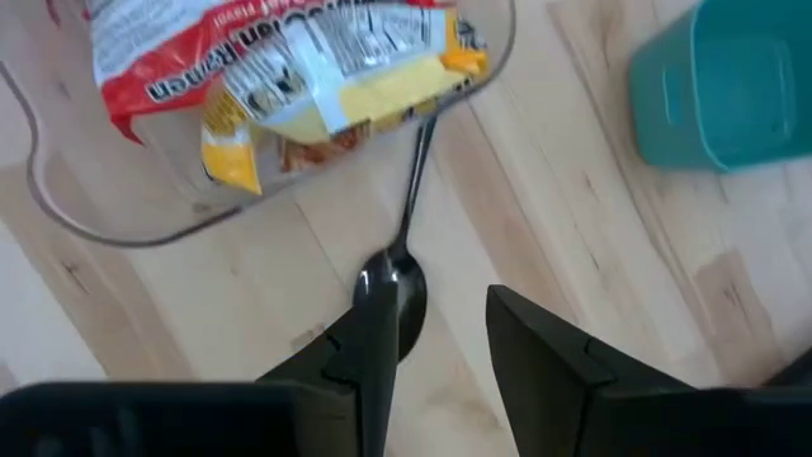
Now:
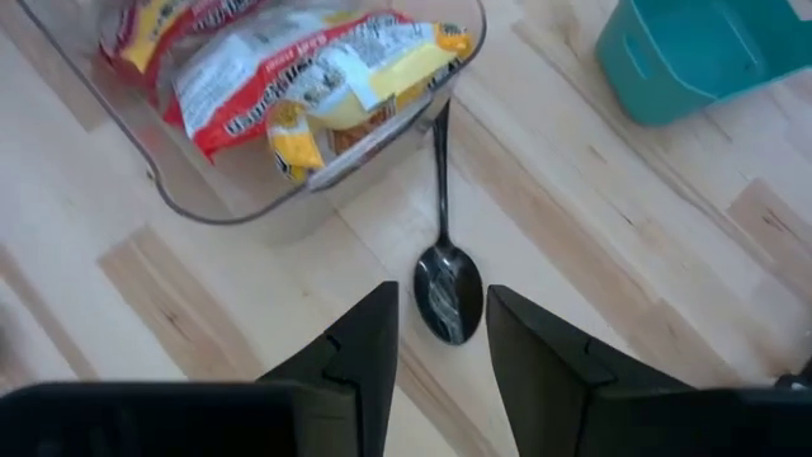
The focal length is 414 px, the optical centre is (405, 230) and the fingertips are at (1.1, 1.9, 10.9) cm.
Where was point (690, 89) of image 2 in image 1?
[709, 155]
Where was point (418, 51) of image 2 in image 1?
[414, 68]
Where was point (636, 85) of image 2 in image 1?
[657, 126]
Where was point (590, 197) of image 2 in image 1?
[566, 229]
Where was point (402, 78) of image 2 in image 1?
[385, 100]
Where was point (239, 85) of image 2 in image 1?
[174, 32]
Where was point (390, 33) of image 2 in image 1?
[386, 26]
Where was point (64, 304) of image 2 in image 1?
out of view
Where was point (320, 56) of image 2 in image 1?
[288, 28]
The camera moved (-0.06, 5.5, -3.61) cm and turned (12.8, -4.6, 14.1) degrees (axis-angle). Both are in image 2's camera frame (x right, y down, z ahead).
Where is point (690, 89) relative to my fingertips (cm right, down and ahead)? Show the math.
Same point in image 1: (709, 155)
Lens distortion: small
With the camera's turn undone = (709, 155) rotated by (-12.8, 4.6, -14.1) degrees = (733, 168)
Disparity in y = 168 − 89 = 79 px
Pixels from centre = 168 − 230 = -62 px
Depth = (focal length × move down − pixels from centre × move ahead) / disparity = (414 × 5.5 − (-62) × (-3.61)) / 79 = (2277 − 223.82) / 79 = 2053.18 / 79 = 26.0 cm
Right of the camera ≈ 18.1 cm
Down from the camera ≈ -9.0 cm
From the fingertips = (right, down, depth) − fingertips = (18.1, -9.0, 26.0) − (1.1, 1.9, 10.9) = (17.0, -10.9, 15.1) cm
Between the fingers? no
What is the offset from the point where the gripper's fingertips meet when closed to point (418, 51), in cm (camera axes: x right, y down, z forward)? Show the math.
Same point in image 1: (414, 68)
Lens distortion: small
With the camera's turn undone = (414, 68) rotated by (-12.8, 4.6, -14.1) degrees = (419, 165)
Disparity in y = 165 − 51 = 114 px
Pixels from centre = 165 − 230 = -65 px
Depth = (focal length × move down − pixels from centre × move ahead) / disparity = (414 × 5.5 − (-65) × (-3.61)) / 114 = (2277 − 234.65) / 114 = 2042.35 / 114 = 17.9 cm
Right of the camera = (x − centre x) × depth / focal length = (418 − 405) × 17.9 / 414 = 0.6 cm
Down from the camera = (y − centre y) × depth / focal length = (51 − 230) × 17.9 / 414 = -7.7 cm
From the fingertips = (right, down, depth) − fingertips = (0.6, -7.7, 17.9) − (1.1, 1.9, 10.9) = (-0.5, -9.6, 7.0) cm
Between the fingers? no
